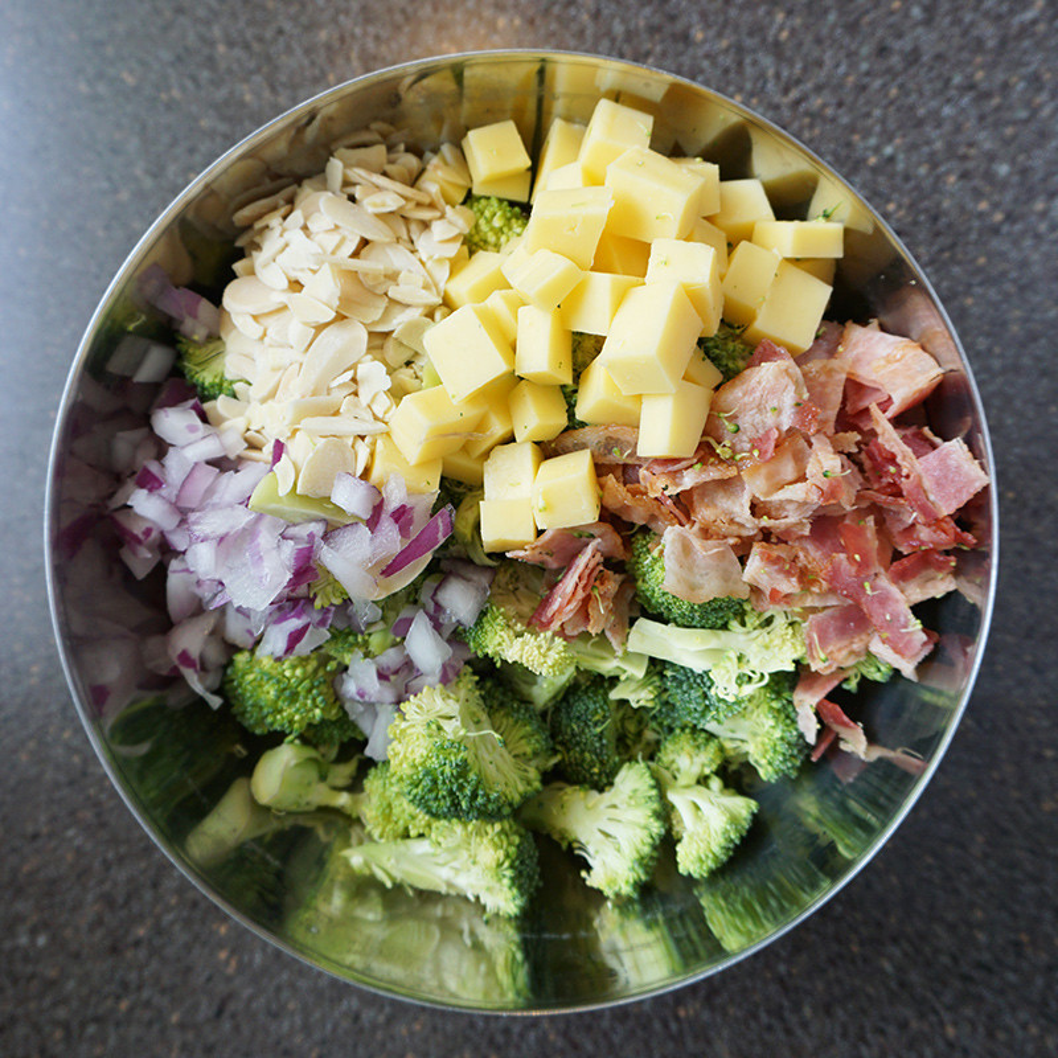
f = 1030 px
**Question:** Is the broccoli floret seen at column 459, row 862 bigger than the yellow cheese cube seen at column 651, row 339, or the other way around?
**Answer:** the broccoli floret

**Question:** Tell me if the bowl rim is wider than 0.1 meters.
**Answer:** yes

**Question:** Would the yellow cheese cube seen at column 651, row 339 go between two walls 0.04 meters apart?
**Answer:** yes

